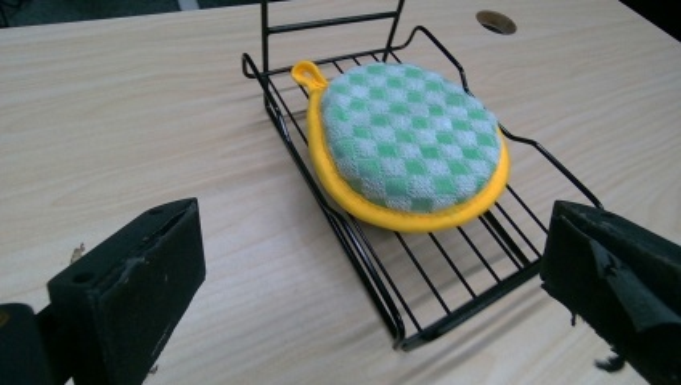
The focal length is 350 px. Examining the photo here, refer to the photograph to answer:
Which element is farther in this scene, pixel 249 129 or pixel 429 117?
pixel 249 129

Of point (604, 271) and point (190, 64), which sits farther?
point (190, 64)

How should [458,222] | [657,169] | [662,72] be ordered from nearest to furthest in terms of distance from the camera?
[458,222] → [657,169] → [662,72]

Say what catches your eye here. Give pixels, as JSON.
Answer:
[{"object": "black wire rack", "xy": [448, 295]}]

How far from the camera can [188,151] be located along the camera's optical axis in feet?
0.788

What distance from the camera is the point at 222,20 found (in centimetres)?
33.1

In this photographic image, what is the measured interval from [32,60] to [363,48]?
10.64 inches

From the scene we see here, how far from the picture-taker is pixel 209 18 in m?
0.329

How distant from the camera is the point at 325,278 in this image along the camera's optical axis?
0.672 feet

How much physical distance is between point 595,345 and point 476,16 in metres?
0.365

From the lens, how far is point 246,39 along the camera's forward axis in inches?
12.59

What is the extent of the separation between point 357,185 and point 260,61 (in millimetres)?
186

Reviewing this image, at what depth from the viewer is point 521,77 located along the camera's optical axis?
35.2cm

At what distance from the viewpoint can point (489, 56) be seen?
14.33 inches

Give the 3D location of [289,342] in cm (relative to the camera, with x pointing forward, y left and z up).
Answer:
(18.2, 2.7, -7.9)

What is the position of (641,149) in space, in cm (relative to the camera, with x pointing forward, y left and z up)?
(31.8, -27.7, 4.0)

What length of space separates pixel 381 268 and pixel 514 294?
0.286 ft

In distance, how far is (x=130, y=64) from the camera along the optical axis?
0.278 metres
